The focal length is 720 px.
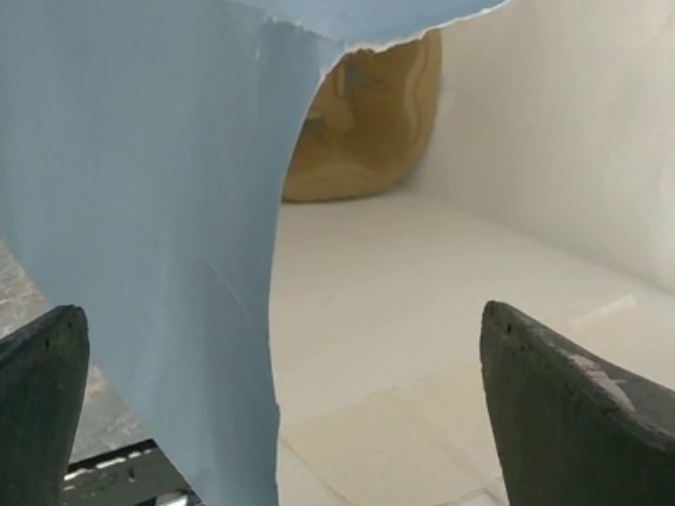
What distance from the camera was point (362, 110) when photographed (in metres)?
0.389

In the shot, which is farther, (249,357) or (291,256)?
(291,256)

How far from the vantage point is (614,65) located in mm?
288

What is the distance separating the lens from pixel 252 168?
0.385 ft

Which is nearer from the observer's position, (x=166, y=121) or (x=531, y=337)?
(x=531, y=337)

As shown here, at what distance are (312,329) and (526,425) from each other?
0.450 feet

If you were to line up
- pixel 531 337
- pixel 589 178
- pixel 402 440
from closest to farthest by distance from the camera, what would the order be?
1. pixel 531 337
2. pixel 402 440
3. pixel 589 178

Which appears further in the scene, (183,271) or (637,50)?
(637,50)

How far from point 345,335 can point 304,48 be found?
0.515 ft

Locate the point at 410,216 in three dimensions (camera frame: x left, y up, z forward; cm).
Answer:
(-3.6, 1.8, 36.0)

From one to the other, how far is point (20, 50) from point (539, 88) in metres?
0.214

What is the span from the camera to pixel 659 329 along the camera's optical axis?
0.260m

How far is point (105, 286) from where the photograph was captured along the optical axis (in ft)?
0.623

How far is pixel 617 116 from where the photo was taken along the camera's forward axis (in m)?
0.291

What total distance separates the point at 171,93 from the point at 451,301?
162mm

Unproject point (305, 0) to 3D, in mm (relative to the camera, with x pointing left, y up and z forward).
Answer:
(5, 40, 113)

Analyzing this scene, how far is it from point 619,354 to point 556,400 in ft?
0.485

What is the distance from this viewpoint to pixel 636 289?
0.934ft

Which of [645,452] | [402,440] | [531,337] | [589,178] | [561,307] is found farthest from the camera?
[589,178]

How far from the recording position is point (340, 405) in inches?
8.21

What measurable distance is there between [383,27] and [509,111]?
9.60 inches

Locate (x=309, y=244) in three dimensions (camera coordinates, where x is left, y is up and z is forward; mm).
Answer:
(13, 4, 325)

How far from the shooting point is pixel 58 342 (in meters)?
0.126
